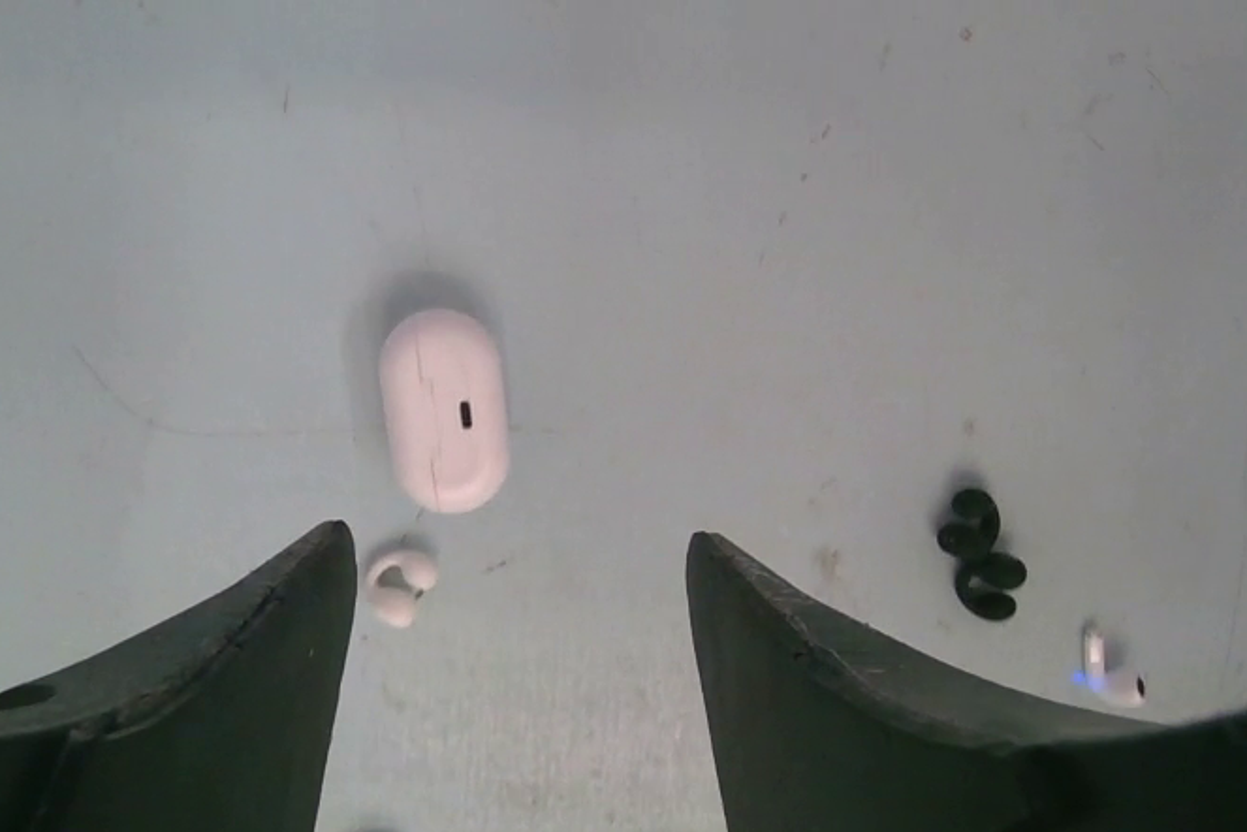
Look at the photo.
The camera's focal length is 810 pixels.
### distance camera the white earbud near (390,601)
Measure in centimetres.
That's 28 cm.

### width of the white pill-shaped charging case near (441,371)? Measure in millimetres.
roughly 38 mm

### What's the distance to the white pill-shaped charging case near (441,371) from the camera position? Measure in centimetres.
I'd estimate 26 cm.

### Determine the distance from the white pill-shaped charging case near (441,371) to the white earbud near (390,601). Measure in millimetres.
The distance is about 85 mm.

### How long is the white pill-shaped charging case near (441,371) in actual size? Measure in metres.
About 0.07 m.

